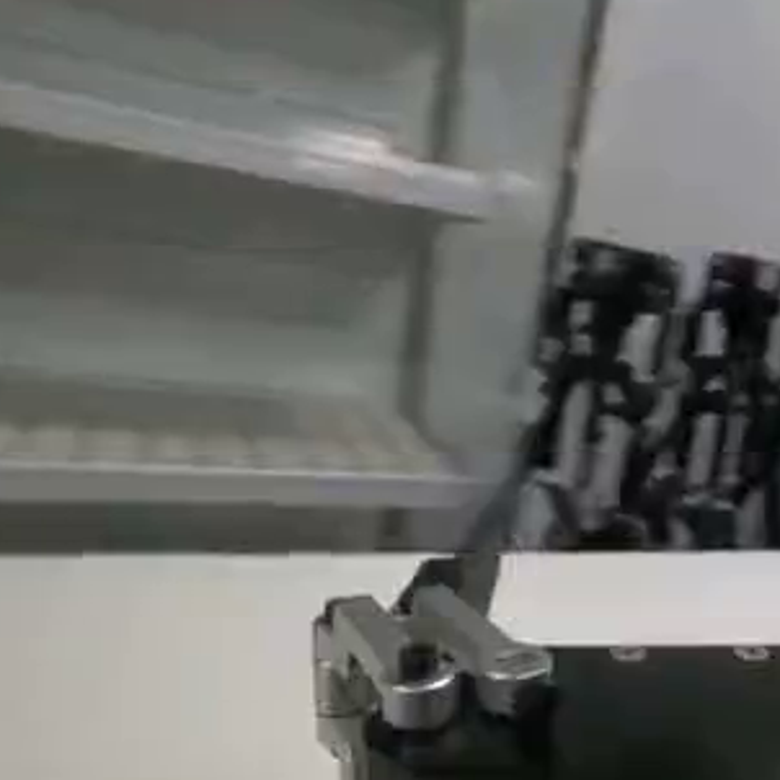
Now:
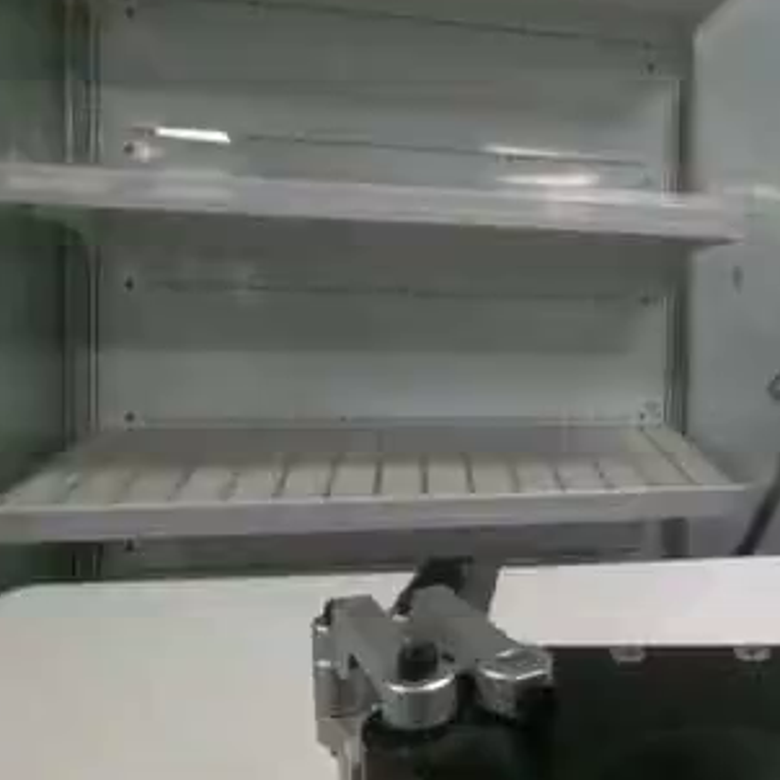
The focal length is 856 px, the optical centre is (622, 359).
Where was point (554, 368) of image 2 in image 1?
[272, 335]
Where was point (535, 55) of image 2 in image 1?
out of view
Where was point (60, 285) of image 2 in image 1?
out of view
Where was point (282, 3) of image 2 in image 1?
out of view
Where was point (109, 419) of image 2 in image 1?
out of view
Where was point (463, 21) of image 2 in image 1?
out of view
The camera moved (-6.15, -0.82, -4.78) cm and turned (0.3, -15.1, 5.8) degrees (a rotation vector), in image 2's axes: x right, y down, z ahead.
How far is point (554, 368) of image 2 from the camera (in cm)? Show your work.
Same point in image 1: (272, 335)
Lens distortion: small
Without the rotation = (272, 335) rotated by (-0.3, 15.1, -5.8) degrees = (514, 363)
Disparity in x = 514 - 554 = -40 px
Pixels from centre = 514 - 622 = -108 px
Depth = (focal length * move right - pixels from centre * move ahead) / disparity = (856 * (-6.15) - (-108) * (-4.78)) / (-40) = (-5264.4 - 516.24) / (-40) = -5780.64 / (-40) = 144.5 cm
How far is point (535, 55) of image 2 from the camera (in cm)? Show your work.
Same point in image 1: out of view, so can't triangulate
Depth ~ 137.4 cm
